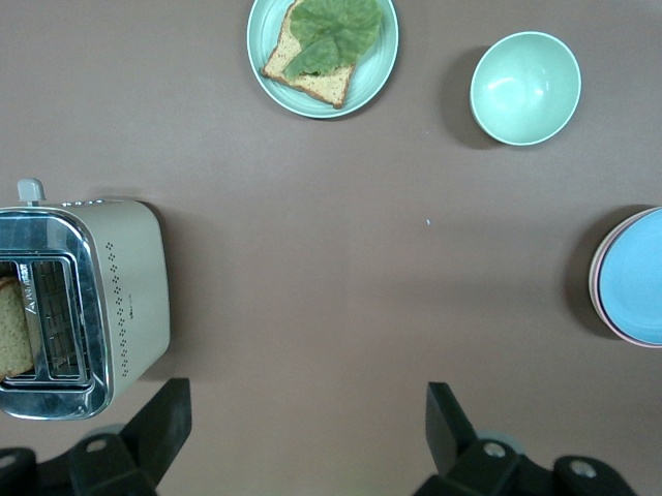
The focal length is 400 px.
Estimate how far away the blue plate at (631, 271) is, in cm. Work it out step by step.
Real size ≈ 15.8 cm
Opposite edges: (629, 225), (629, 337)
Size in the image = 337 − 225 = 112 px
Distance from the camera = focal length × real size ÷ size in the image = 400 × 15.8 ÷ 112 = 56.4 cm
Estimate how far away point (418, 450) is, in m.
0.646
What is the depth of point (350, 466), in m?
0.658
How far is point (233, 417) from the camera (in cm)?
65.1
